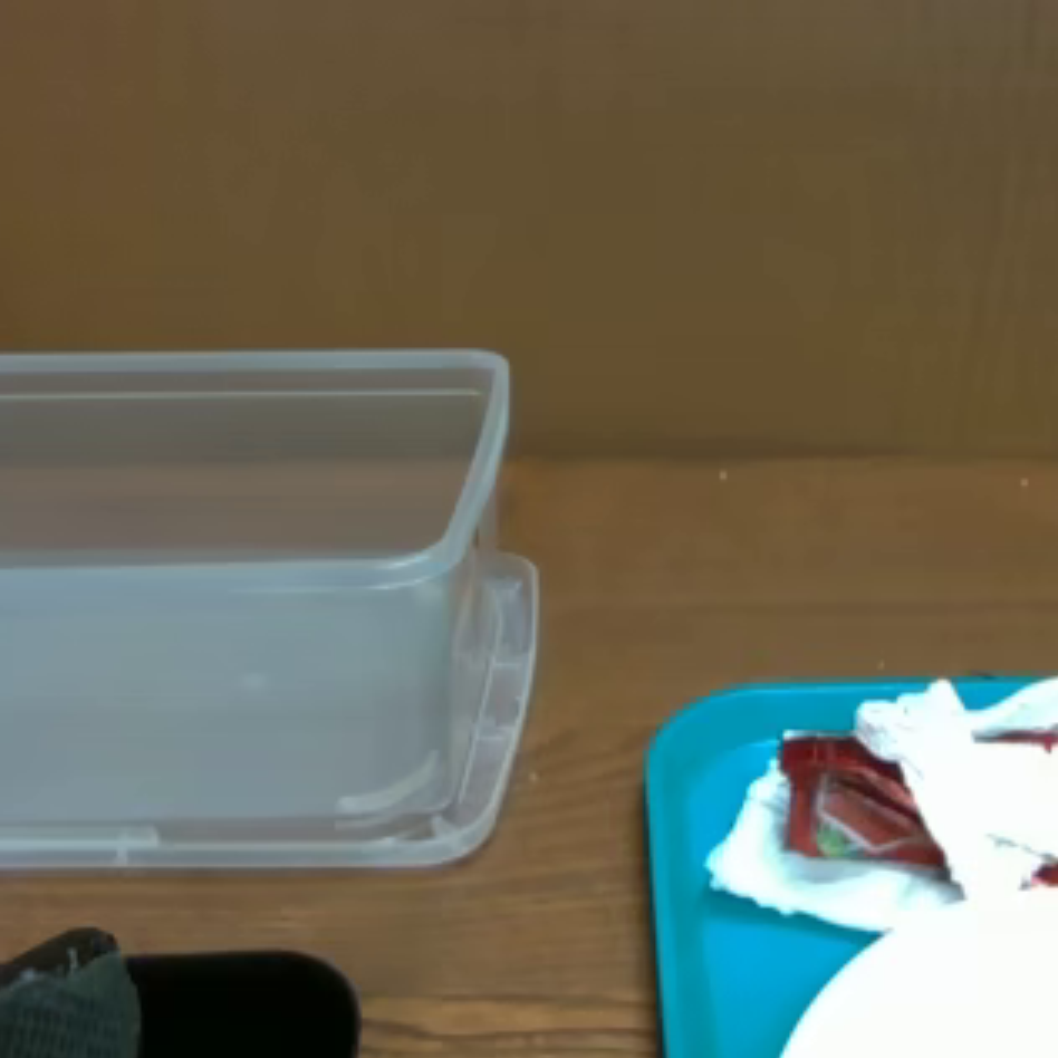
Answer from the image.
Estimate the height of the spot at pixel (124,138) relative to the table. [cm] About 16.7cm.
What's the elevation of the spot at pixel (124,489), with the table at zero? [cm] About 4.6cm.
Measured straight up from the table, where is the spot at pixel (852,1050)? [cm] About 3.0cm.
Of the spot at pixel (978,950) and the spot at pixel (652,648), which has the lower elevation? The spot at pixel (652,648).
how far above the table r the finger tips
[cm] About 16.7cm.
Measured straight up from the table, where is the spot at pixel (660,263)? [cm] About 10.7cm.
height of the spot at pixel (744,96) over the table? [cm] About 18.7cm.
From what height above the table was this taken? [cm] About 24.5cm.
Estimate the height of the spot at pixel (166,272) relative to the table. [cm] About 10.2cm.
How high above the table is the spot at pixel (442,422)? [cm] About 8.2cm.
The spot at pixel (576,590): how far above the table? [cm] About 0.0cm.
